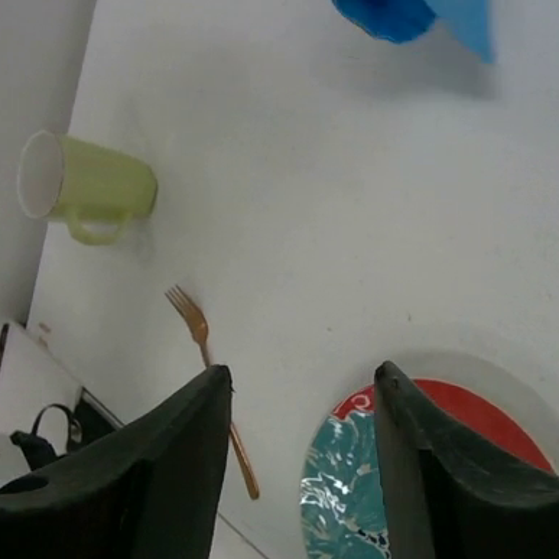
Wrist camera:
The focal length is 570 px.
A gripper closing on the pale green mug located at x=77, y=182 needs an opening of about 8.9 centimetres.
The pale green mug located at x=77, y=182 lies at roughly 50.5 centimetres from the camera.
